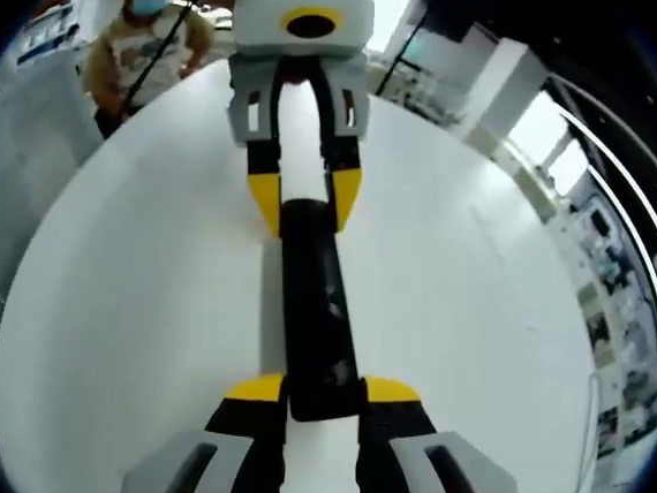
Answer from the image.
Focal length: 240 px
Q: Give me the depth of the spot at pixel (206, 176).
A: 20.7 centimeters
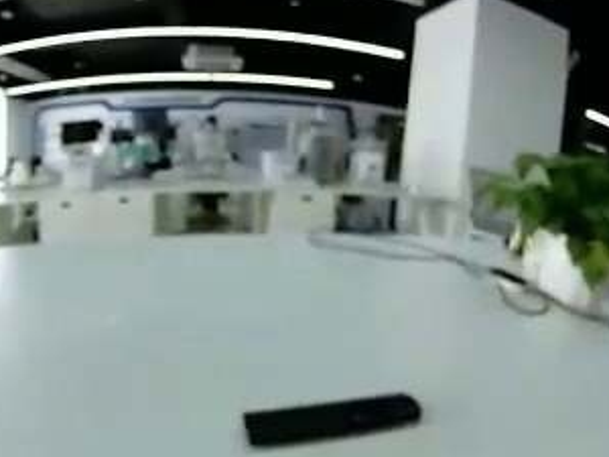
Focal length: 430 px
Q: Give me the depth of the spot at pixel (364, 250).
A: 101.6 centimeters
